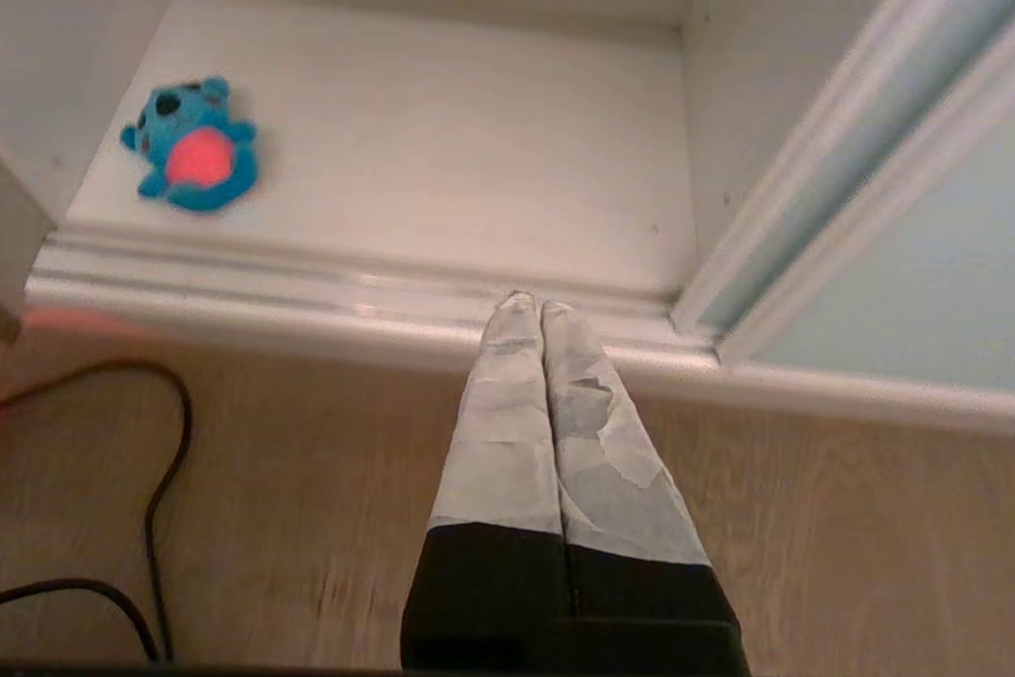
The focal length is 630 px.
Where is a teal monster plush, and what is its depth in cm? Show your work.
Pixel: (195, 144)
Edge pixels: (171, 85), (214, 210)
Size in pixels = √((214 − 171)² + (210 − 85)²) = 132 px
True size ≈ 15.2 cm
Depth = focal length × true size ÷ size in pixels = 630 × 15.2 ÷ 132 = 72.5 cm
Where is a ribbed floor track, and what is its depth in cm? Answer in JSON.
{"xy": [339, 300], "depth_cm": 71.6}
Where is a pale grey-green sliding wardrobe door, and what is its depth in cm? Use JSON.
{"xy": [989, 243], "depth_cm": 48.9}
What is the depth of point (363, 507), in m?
0.690
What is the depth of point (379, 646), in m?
0.632
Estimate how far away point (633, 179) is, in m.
0.809
